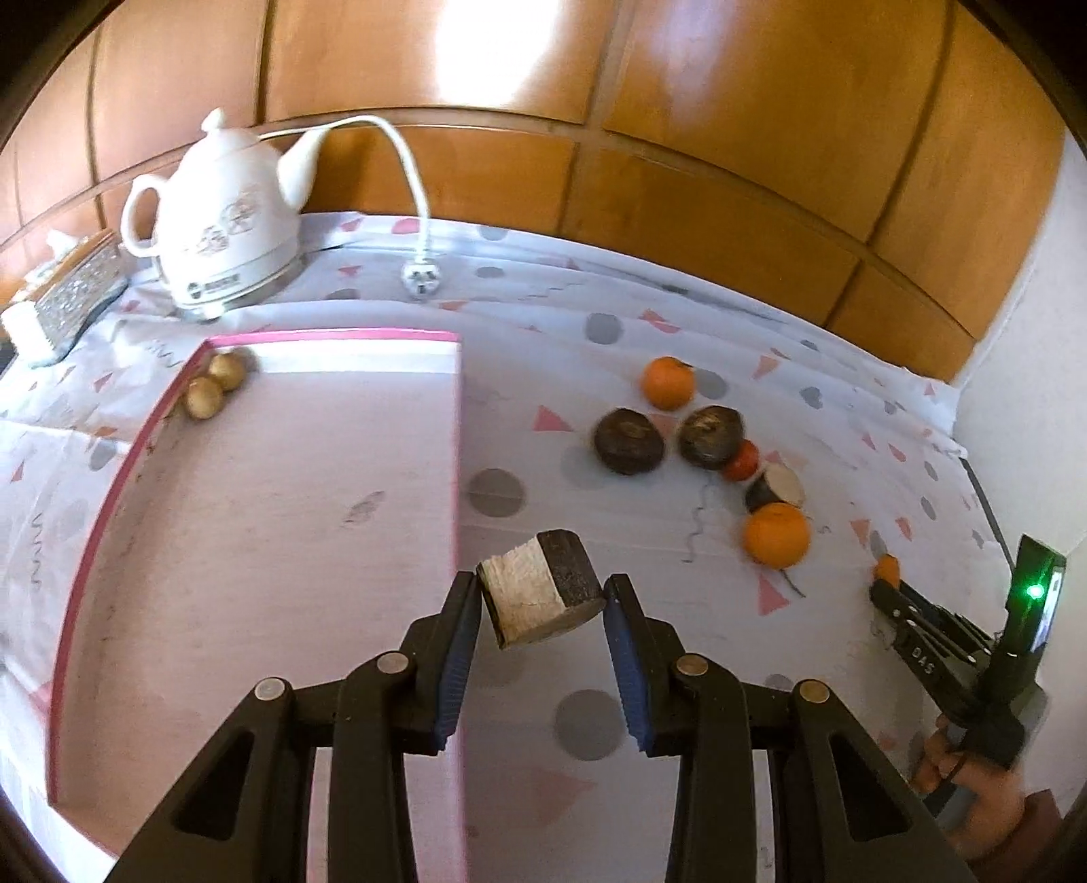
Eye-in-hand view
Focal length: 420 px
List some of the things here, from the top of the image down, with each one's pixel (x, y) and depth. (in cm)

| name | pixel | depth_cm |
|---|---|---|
| white power plug | [422, 278] | 31.8 |
| small brown ball | [228, 370] | 20.4 |
| orange fruit | [668, 383] | 27.4 |
| small brown ball | [203, 397] | 18.7 |
| dark brown mushroom | [710, 436] | 24.3 |
| dark brown mushroom | [625, 441] | 22.9 |
| black and white piece | [777, 482] | 23.3 |
| orange fruit | [777, 536] | 20.1 |

